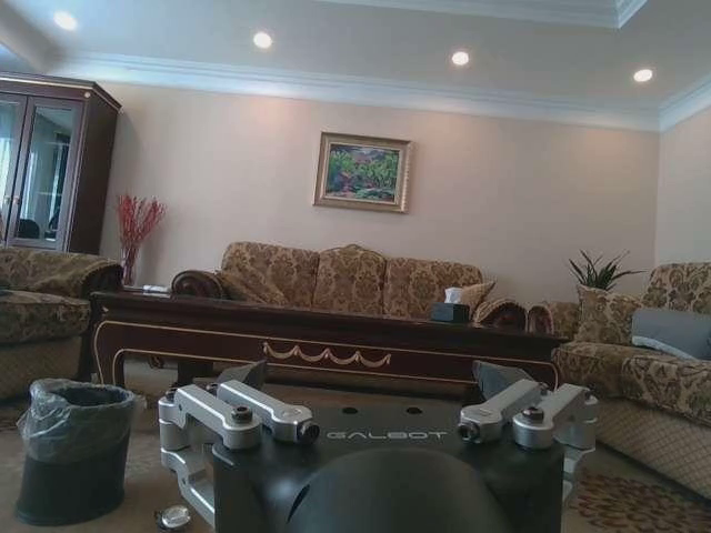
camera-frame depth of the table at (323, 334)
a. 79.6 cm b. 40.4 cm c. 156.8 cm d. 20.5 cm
c. 156.8 cm

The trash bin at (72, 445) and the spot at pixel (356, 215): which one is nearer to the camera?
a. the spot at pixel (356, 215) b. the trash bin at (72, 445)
b. the trash bin at (72, 445)

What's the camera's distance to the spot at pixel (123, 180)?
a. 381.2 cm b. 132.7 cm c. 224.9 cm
a. 381.2 cm

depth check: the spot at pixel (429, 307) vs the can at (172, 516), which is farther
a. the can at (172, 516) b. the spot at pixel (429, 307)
b. the spot at pixel (429, 307)

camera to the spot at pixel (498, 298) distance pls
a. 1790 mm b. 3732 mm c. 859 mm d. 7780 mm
b. 3732 mm

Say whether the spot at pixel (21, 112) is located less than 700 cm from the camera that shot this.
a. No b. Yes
b. Yes

